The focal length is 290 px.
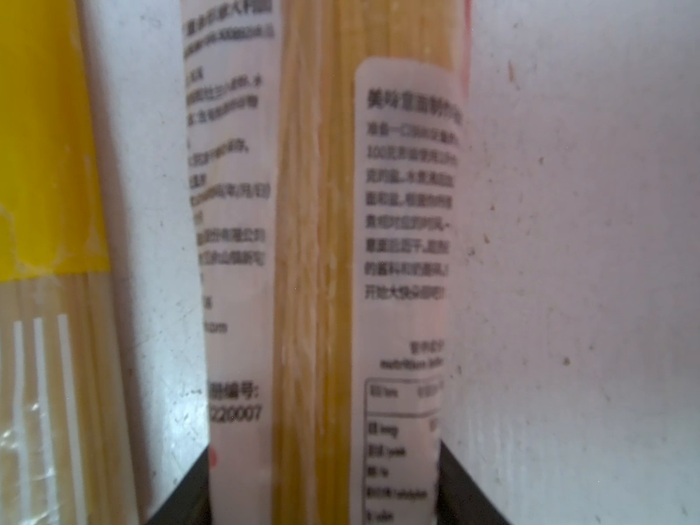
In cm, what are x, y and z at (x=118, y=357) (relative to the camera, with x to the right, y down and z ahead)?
(-7.3, 2.8, 8.5)

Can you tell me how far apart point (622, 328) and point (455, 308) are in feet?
0.169

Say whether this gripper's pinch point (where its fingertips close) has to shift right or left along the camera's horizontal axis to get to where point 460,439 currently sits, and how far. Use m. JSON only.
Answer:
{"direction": "right", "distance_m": 0.046}

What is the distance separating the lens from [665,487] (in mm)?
104

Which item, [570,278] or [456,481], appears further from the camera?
[570,278]

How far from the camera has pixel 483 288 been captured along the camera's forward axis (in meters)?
0.099

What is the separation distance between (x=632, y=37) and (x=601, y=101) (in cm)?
2.0

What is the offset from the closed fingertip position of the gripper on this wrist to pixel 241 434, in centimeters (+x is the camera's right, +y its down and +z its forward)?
(-1.1, -1.8, -3.6)

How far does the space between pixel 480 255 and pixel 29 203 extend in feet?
0.431

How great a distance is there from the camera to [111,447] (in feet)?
0.259

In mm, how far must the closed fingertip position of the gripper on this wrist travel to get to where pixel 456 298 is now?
60

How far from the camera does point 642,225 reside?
0.333 ft

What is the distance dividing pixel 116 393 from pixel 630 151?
17.2 centimetres

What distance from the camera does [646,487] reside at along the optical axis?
0.104 metres

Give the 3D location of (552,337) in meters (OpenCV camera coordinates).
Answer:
(0.063, 0.022, 0.101)

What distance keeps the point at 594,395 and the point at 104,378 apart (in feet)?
0.495

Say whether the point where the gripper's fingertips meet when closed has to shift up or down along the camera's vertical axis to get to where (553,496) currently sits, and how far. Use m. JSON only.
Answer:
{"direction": "down", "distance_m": 0.020}

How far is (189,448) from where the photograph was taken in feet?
0.312

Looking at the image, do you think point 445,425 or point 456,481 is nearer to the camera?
point 456,481

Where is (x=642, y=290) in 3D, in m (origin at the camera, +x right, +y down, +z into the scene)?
(0.090, 0.008, 0.102)

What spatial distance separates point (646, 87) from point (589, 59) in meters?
0.019

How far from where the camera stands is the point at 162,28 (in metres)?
0.090

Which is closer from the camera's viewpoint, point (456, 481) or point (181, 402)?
point (456, 481)

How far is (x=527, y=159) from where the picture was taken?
3.90 inches

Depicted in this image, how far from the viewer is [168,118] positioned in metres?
0.091
